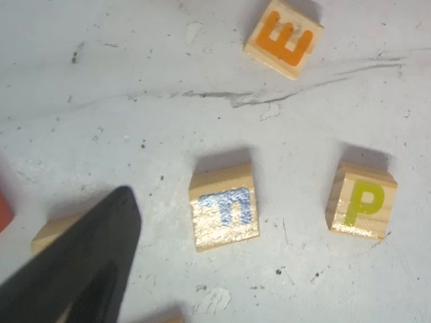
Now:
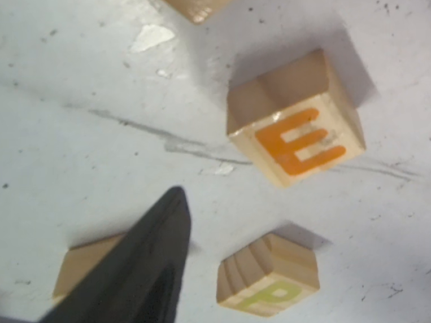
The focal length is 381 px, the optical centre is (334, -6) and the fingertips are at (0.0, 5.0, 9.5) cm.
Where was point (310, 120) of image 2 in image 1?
[278, 19]
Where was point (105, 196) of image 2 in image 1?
[215, 163]
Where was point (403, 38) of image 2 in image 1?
out of view
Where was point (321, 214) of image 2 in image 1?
[364, 126]
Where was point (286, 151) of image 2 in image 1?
[280, 48]
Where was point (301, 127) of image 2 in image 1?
[276, 26]
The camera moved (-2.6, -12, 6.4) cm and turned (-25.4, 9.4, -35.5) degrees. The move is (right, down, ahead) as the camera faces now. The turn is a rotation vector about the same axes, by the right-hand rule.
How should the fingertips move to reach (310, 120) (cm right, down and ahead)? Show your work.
Same point in image 1: (278, 19)
Lens distortion: small
Without the rotation = (278, 19) rotated by (25.4, -9.4, 35.5) degrees = (258, -214)
Disparity in y = -214 - 120 = -334 px
Pixels from centre = -214 - (-6) = -208 px
Depth = (focal length · move down - pixels from centre · move ahead) / disparity = (381 · (-12) - (-208) · 6.4) / (-334) = (-4572 - (-1331.2)) / (-334) = -3240.8 / (-334) = 9.7 cm
Right of the camera ≈ -0.6 cm
Down from the camera ≈ 3.0 cm
From the fingertips = (right, down, depth) - fingertips = (-0.6, 3.0, 9.7) - (0.0, 5.0, 9.5) = (-0.6, -2.0, 0.2) cm
Is that point where the fingertips would close? maybe
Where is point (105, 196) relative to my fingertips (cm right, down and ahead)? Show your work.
Same point in image 1: (215, 163)
Lens distortion: small
Without the rotation = (215, 163) rotated by (25.4, -9.4, 35.5) degrees = (123, -121)
Disparity in y = -121 - 196 = -317 px
Pixels from centre = -121 - (-6) = -115 px
Depth = (focal length · move down - pixels from centre · move ahead) / disparity = (381 · (-12) - (-115) · 6.4) / (-317) = (-4572 - (-736)) / (-317) = -3836 / (-317) = 12.1 cm
Right of the camera ≈ -7.3 cm
Down from the camera ≈ 6.0 cm
From the fingertips = (right, down, depth) - fingertips = (-7.3, 6.0, 12.1) - (0.0, 5.0, 9.5) = (-7.3, 1.0, 2.6) cm
Is that point where the fingertips would close? no
